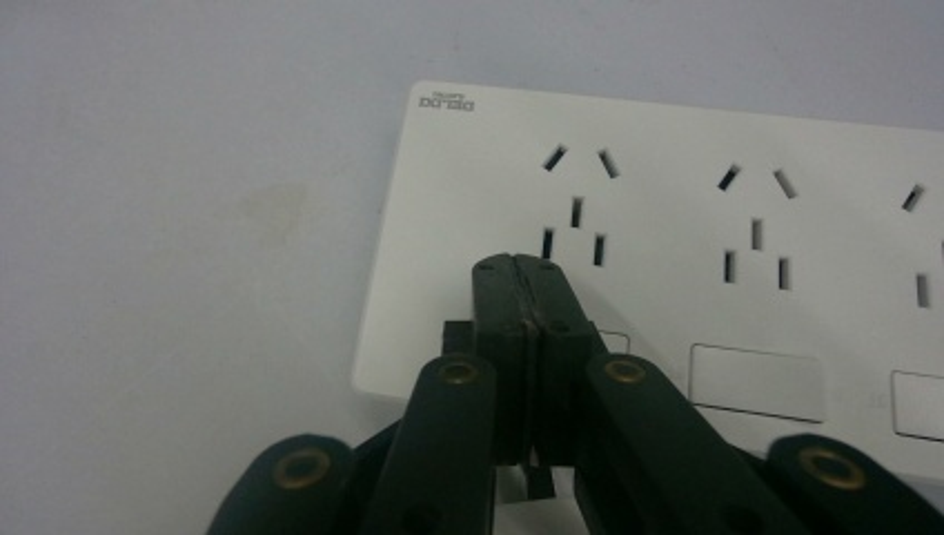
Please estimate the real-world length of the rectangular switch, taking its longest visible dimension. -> 1.1 inches
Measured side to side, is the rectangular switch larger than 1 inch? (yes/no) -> no
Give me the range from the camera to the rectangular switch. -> 4.4 inches
